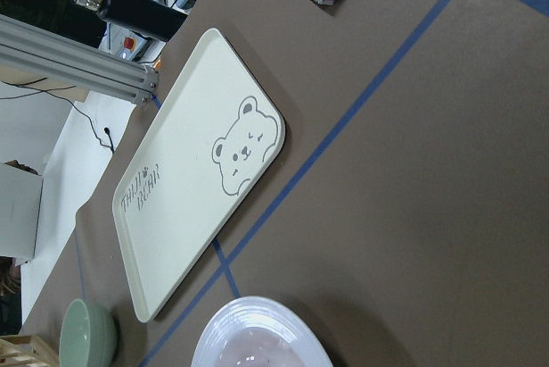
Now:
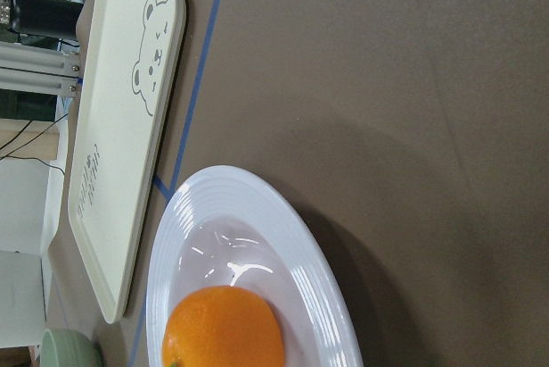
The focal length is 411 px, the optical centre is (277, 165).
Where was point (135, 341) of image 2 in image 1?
[159, 344]
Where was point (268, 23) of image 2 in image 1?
[347, 212]
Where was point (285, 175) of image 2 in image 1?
[328, 322]
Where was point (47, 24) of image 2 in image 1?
[131, 22]
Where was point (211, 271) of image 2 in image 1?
[255, 356]
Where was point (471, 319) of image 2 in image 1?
out of view
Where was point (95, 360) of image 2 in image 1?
[115, 337]
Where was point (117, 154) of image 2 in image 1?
[180, 192]
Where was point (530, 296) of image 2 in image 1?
out of view
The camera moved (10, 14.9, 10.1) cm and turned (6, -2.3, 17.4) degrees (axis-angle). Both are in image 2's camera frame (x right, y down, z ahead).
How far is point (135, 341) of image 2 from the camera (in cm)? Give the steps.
Match in image 1: (159, 344)
Lens distortion: small
With the camera's turn undone = (159, 344) rotated by (-6, 2.3, -17.4) degrees = (238, 422)
Parallax in x = 238 - 135 = 103 px
Pixels from centre = 238 - 277 = -39 px
Depth = (focal length · move right - pixels from centre · move ahead) / parallax = (411 · 10 - (-39) · 10.1) / 103 = (4110 - (-393.9)) / 103 = 4503.9 / 103 = 43.7 cm
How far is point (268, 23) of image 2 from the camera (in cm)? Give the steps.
Match in image 1: (347, 212)
Lens distortion: small
With the camera's turn undone = (347, 212) rotated by (-6, 2.3, -17.4) degrees = (383, 230)
Parallax in y = 230 - 23 = 207 px
Pixels from centre = 230 - 165 = 65 px
Depth = (focal length · move down - pixels from centre · move ahead) / parallax = (411 · 14.9 - 65 · 10.1) / 207 = (6123.9 - 656.5) / 207 = 5467.4 / 207 = 26.4 cm
